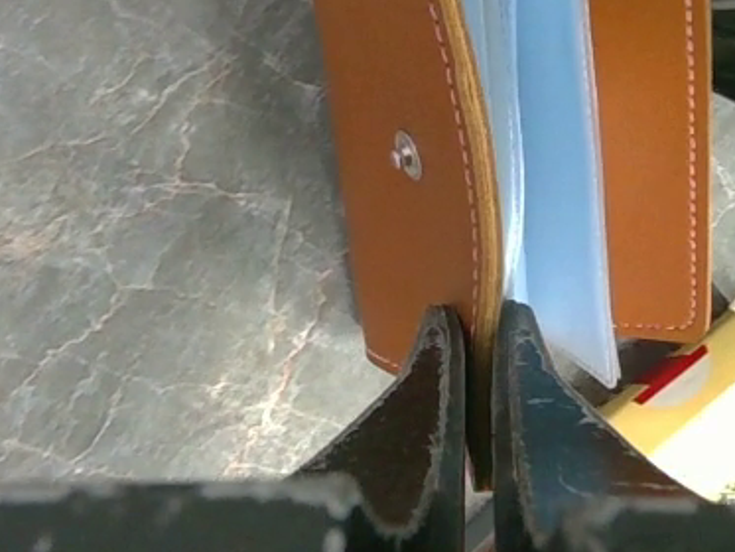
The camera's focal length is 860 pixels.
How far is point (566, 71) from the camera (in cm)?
13.1
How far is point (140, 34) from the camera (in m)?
0.169
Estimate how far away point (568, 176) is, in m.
0.138
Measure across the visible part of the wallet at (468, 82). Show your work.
Physical span: about 7.0 cm
Opposite edges: (327, 83), (707, 81)
Span in the image = sqrt((707 - 327)^2 + (83 - 81)^2) = 380 px
